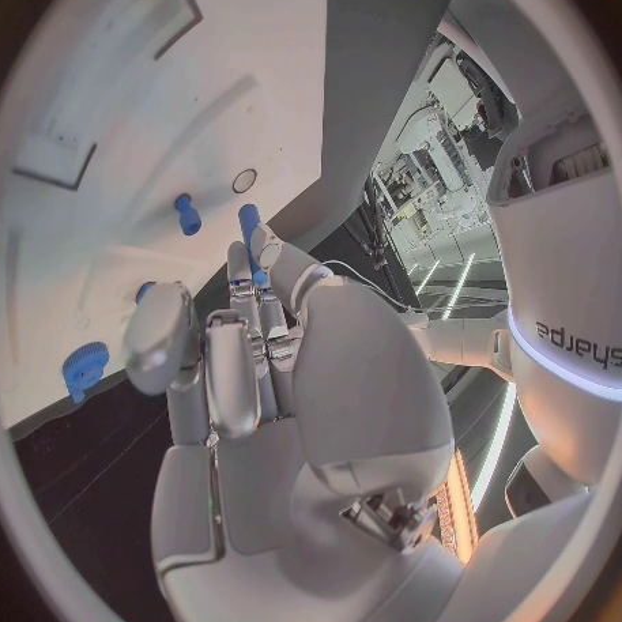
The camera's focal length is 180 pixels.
### depth of the point at 196,121
A: 10.4 cm
B: 6.3 cm
C: 3.8 cm
B

### How far away does the point at 279,147 sit from the point where this was shot?
A: 6.6 cm
B: 3.4 cm
C: 12.7 cm
D: 24.6 cm
C

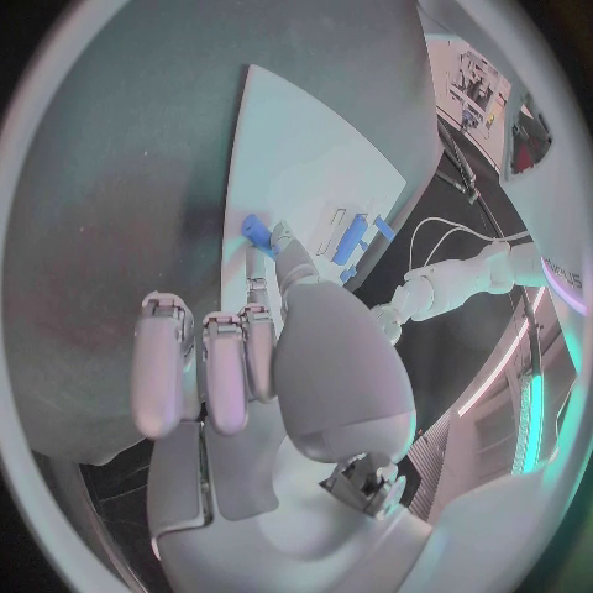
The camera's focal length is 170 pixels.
### depth of the point at 366,135
A: 21.0 cm
B: 34.2 cm
C: 55.8 cm
D: 12.9 cm
D

### How far away does the point at 187,164 sit from the point where this was shot?
A: 4.4 cm
B: 3.0 cm
C: 6.5 cm
C

